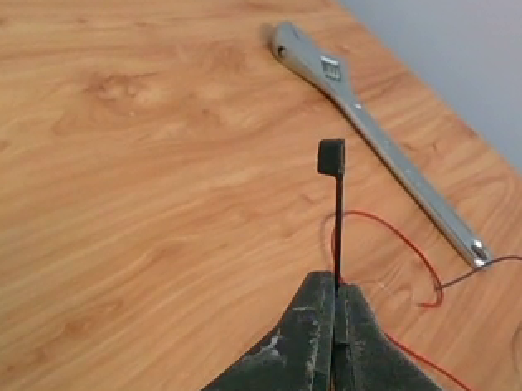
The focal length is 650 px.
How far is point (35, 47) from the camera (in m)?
0.339
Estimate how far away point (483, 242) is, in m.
0.465
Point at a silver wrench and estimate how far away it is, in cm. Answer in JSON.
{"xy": [319, 67], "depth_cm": 49.6}
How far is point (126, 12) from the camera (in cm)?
41.5
